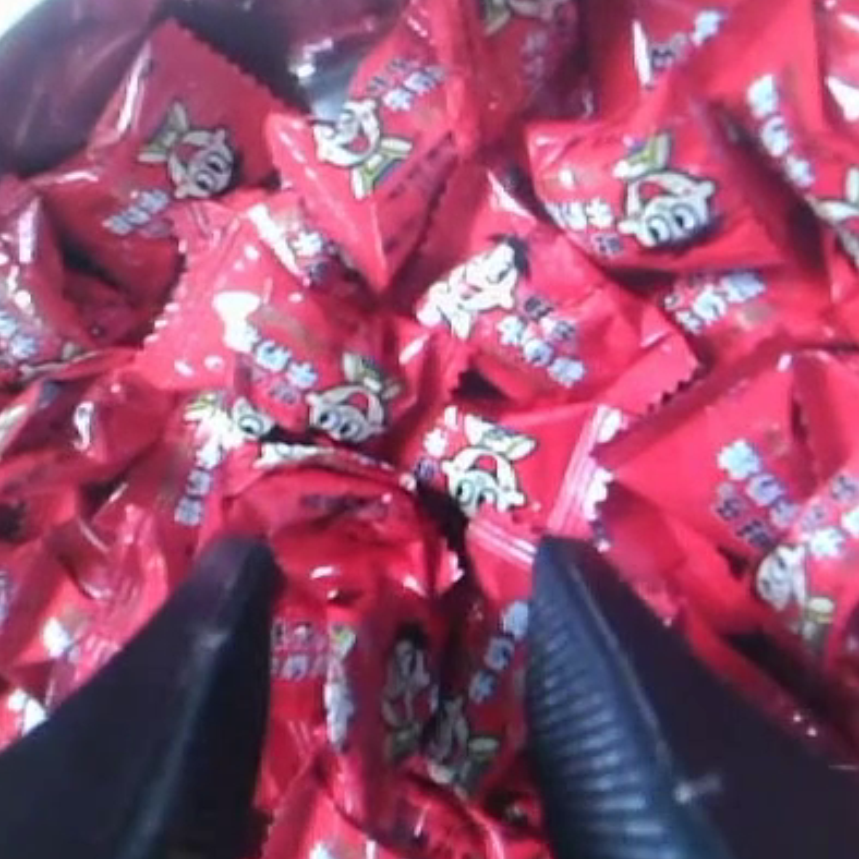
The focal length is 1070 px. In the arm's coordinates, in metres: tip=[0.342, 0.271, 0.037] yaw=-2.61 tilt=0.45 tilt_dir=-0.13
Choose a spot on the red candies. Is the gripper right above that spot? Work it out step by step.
Red candies: at (369, 382)
Where the gripper would land: (466, 550)
Offset right in the image: about -0.014 m
Offset up in the image: about 0.022 m
Image right, in the arm's axes = (cos(yaw), sin(yaw)) = (cos(-2.61), sin(-2.61)) = (-0.862, -0.507)
Image up, in the arm's axes = (-sin(yaw), cos(yaw)) = (0.507, -0.862)
Move = offset right * image right + offset up * image up = -0.014 * (-0.862, -0.507) + 0.022 * (0.507, -0.862) = (0.023, -0.012) m
Goal = tip + move = (0.342, 0.271) + (0.023, -0.012) = (0.365, 0.259) m
Length of the move = sqrt(0.023^2 + (-0.012)^2) = 0.026 m
Lined up (within 0.02 m)? 0.026 >= 0.02, so no
